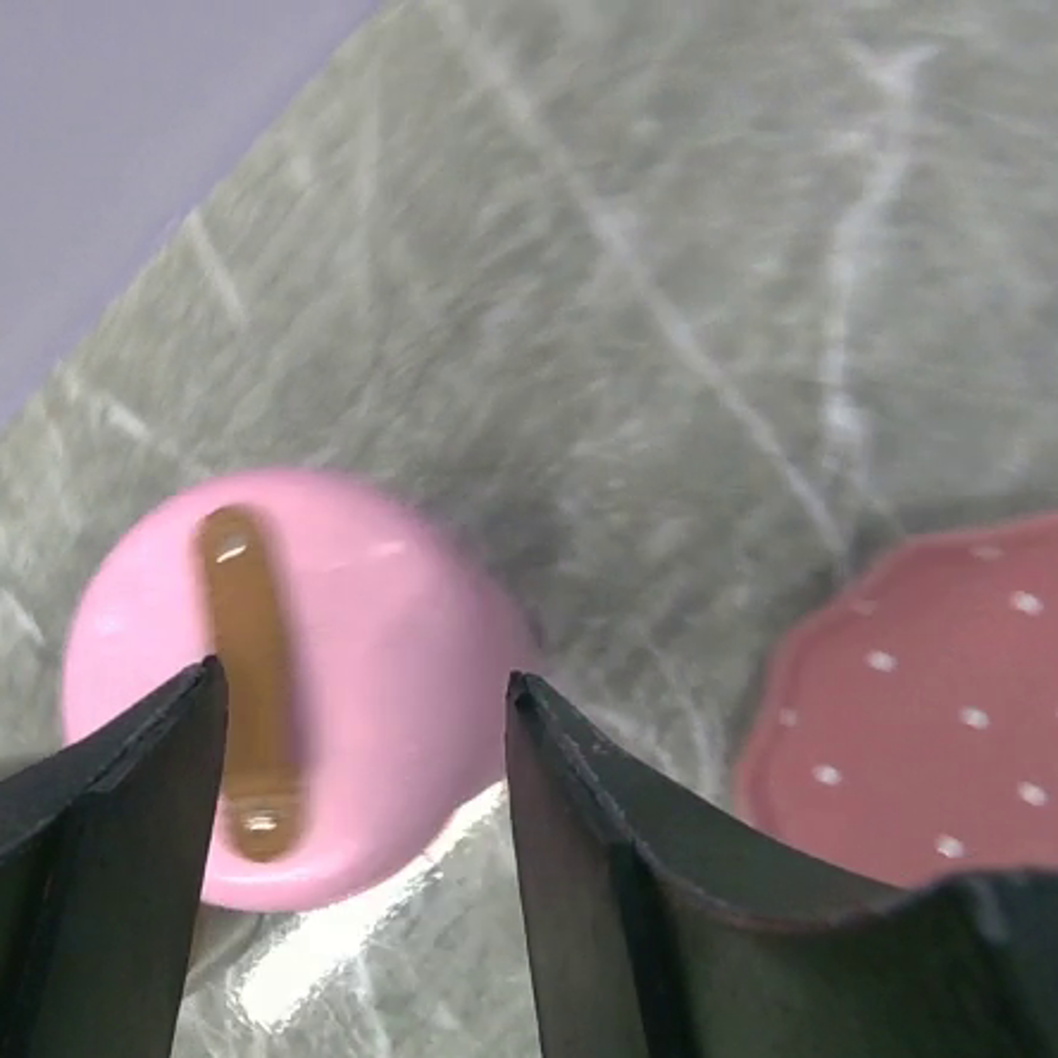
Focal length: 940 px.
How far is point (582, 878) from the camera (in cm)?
8.8
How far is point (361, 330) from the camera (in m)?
0.40
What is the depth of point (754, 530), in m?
0.35
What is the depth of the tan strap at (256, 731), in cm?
21.7
